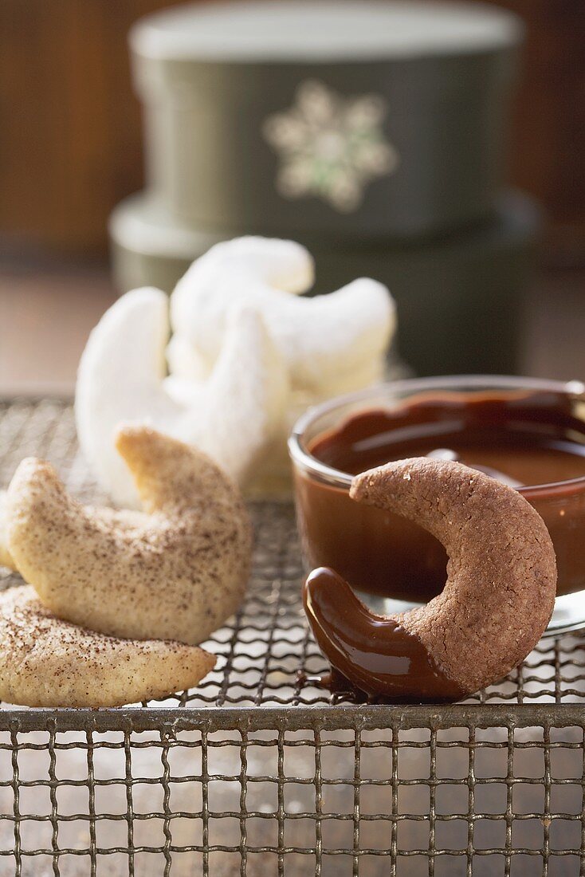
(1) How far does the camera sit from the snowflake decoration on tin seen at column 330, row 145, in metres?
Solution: 0.708 meters
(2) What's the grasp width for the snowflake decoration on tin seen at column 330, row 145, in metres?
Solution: 0.056 meters
